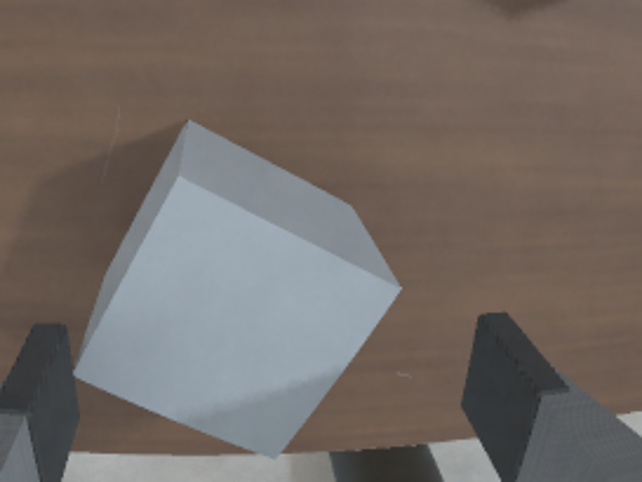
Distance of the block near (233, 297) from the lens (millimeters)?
103 millimeters

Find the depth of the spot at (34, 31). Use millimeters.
119 millimeters

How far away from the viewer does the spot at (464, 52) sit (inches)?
5 inches

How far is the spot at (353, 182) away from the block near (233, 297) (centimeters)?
5 centimeters

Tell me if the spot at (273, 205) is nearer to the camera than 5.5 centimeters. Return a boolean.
false

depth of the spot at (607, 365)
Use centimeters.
18 centimeters

